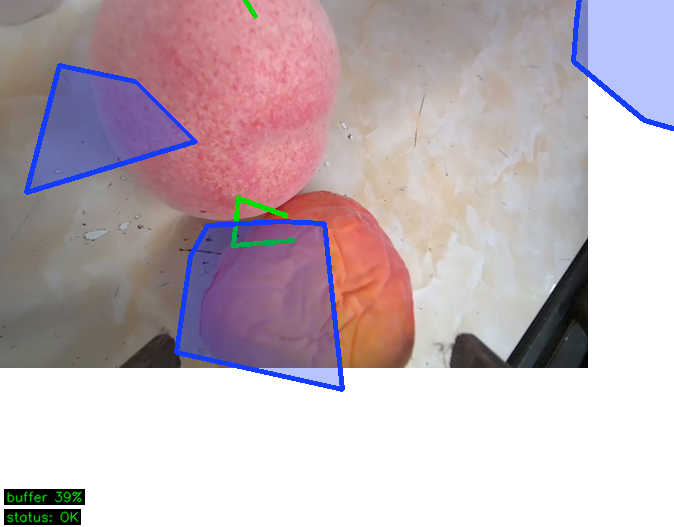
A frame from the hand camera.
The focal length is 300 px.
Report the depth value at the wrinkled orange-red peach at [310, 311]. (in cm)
8.0 centimetres
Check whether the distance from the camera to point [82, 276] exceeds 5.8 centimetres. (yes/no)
yes
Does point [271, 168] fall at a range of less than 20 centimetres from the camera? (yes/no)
yes
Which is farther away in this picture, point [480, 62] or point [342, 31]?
point [480, 62]
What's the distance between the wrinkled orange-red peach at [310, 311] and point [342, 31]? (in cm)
15.0 centimetres
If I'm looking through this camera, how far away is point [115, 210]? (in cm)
13.0 centimetres
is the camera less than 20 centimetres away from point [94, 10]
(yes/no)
yes
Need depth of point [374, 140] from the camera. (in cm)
16.9 centimetres
